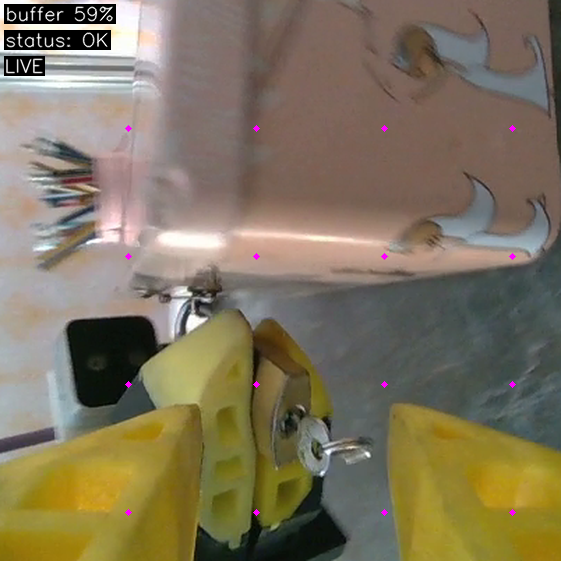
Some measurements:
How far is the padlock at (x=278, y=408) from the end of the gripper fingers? 62 mm.
